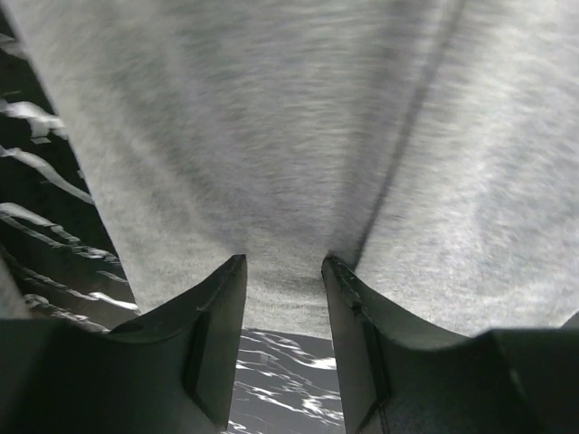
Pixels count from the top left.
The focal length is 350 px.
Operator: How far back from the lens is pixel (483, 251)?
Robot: 5in.
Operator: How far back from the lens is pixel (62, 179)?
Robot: 6in.
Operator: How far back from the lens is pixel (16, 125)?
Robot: 5in.
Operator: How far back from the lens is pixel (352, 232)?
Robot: 5in.
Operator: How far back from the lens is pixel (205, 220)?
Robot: 6in.
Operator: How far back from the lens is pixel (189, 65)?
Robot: 4in.
